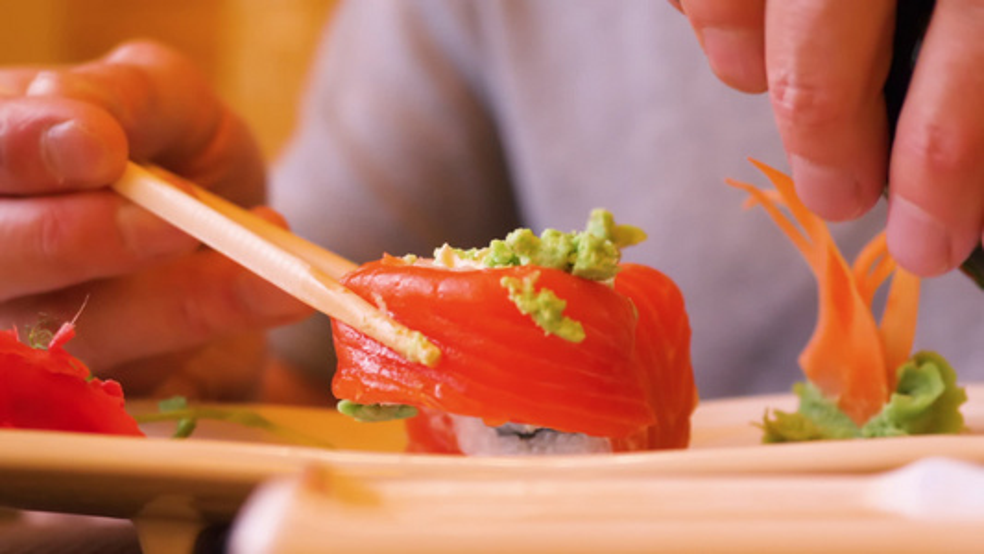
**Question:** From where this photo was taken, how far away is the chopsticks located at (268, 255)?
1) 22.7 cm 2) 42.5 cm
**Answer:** 1

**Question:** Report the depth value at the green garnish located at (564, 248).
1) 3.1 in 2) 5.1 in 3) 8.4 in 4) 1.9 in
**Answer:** 3

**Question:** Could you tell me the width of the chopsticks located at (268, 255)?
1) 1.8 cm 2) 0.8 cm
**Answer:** 2

